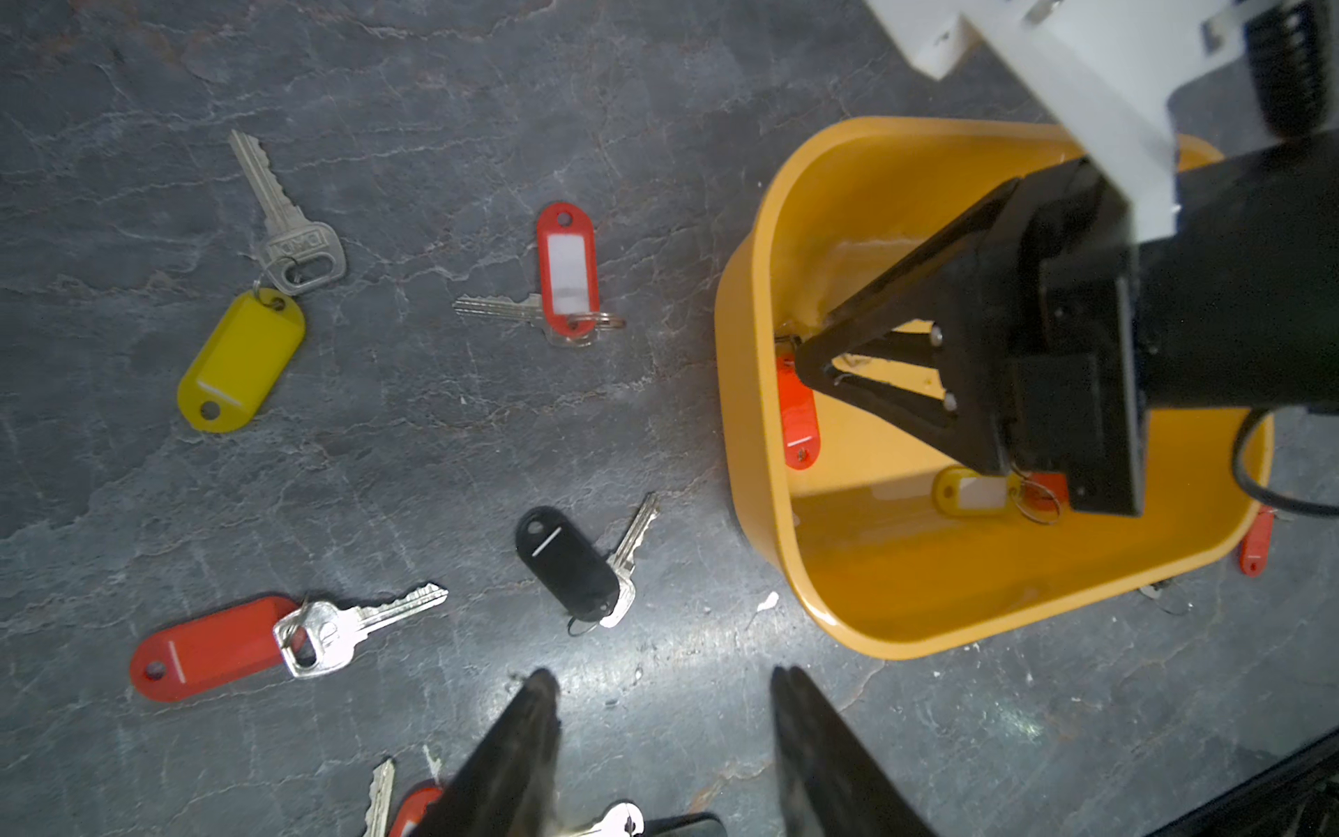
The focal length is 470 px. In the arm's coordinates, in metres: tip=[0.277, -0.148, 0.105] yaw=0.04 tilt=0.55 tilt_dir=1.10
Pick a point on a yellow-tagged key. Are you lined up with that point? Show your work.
Yellow-tagged key: at (971, 493)
Going straight down, the gripper lands at: (596, 560)
Error right in the picture ≈ 0.186 m
Error up in the picture ≈ 0.018 m
Picture right, in the arm's axes = (cos(yaw), sin(yaw)) = (cos(0.04), sin(0.04)) = (0.999, 0.040)
Picture up, in the arm's axes = (-sin(yaw), cos(yaw)) = (-0.040, 0.999)
Move = error right × picture right + error up × picture up = 0.186 × (0.999, 0.040) + 0.018 × (-0.040, 0.999) = (0.185, 0.025) m
New position = tip + move = (0.277, -0.148) + (0.185, 0.025) = (0.462, -0.123) m
Distance to move = √(0.185² + 0.025²) = 0.187 m
Lined up (within 0.02 m)? 0.187 ≥ 0.02, so no
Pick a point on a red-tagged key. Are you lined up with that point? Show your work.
Red-tagged key: at (796, 412)
Going straight down, the gripper lands at: (596, 560)
Error right in the picture ≈ 0.086 m
Error up in the picture ≈ 0.056 m
Picture right, in the arm's axes = (cos(yaw), sin(yaw)) = (cos(0.04), sin(0.04)) = (0.999, 0.040)
Picture up, in the arm's axes = (-sin(yaw), cos(yaw)) = (-0.040, 0.999)
Move = error right × picture right + error up × picture up = 0.086 × (0.999, 0.040) + 0.056 × (-0.040, 0.999) = (0.084, 0.059) m
New position = tip + move = (0.277, -0.148) + (0.084, 0.059) = (0.361, -0.089) m
Distance to move = √(0.084² + 0.059²) = 0.103 m
Lined up (within 0.02 m)? 0.103 ≥ 0.02, so no
